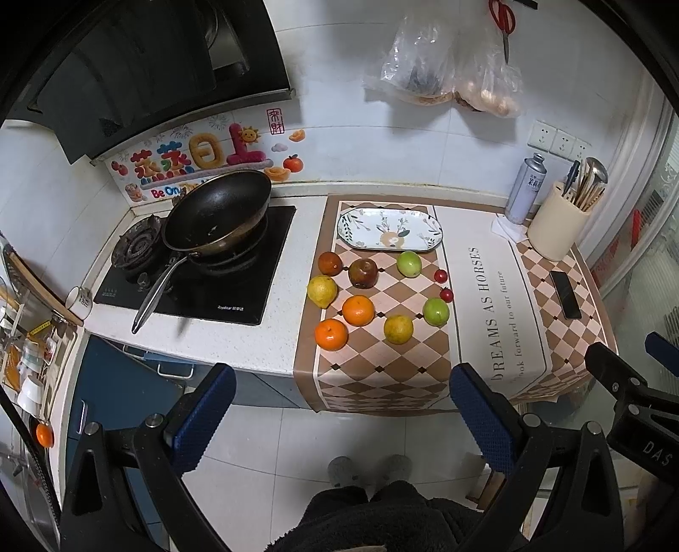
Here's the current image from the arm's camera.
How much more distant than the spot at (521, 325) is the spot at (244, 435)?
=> About 59.3 centimetres.
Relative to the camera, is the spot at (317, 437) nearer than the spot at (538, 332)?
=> No.
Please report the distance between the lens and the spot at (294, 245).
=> About 67.6 centimetres.
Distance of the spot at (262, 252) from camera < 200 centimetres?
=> Yes.
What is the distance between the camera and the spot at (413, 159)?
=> About 67.3 centimetres.
